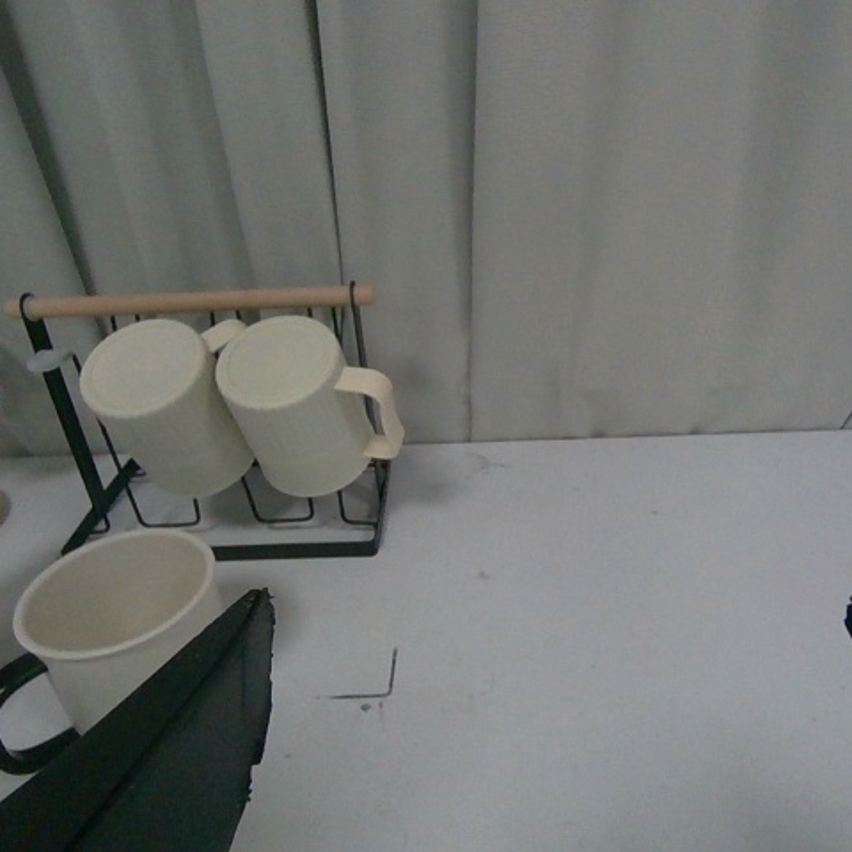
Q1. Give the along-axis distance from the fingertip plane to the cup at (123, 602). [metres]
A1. Roughly 0.225 m.

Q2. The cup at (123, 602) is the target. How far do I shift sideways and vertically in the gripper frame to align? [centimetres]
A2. Move the gripper 21.2 cm to the left and 21.7 cm down.

